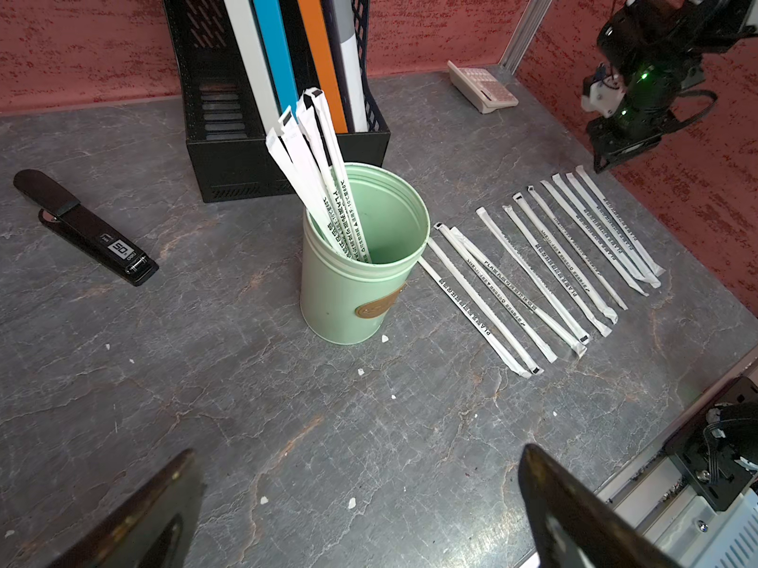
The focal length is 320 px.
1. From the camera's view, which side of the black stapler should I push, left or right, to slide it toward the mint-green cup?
left
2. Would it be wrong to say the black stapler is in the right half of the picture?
yes
